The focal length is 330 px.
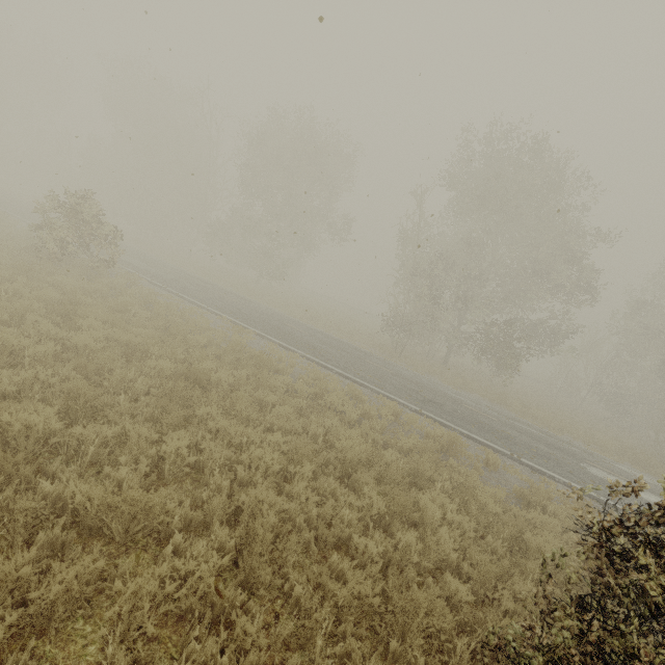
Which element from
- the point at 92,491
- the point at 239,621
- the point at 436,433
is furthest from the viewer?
the point at 436,433

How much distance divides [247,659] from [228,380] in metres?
5.74

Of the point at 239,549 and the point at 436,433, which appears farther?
the point at 436,433

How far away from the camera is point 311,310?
2938 centimetres

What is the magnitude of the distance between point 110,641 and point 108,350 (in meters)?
6.28

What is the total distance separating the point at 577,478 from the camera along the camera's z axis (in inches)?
435

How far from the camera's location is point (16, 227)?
59.4 ft

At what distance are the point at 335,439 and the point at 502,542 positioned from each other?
12.2 feet

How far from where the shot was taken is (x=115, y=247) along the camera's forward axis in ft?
51.3

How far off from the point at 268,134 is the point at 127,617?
33017mm

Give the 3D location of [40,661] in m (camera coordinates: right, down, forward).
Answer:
(-2.37, 2.66, 2.69)

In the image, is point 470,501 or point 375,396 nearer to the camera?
point 470,501

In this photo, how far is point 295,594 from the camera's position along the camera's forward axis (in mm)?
3820

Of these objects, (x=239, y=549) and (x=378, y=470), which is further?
(x=378, y=470)

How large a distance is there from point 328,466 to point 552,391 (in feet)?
113

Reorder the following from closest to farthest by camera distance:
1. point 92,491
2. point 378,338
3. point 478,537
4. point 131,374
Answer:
1. point 92,491
2. point 478,537
3. point 131,374
4. point 378,338

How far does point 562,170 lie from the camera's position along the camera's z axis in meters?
20.2

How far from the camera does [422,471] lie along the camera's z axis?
7.37m

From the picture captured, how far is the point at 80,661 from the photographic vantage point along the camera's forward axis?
278cm

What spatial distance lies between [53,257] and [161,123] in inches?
1275

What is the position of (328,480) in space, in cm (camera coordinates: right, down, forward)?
(-6, 264, 593)

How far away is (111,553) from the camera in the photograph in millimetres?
3707
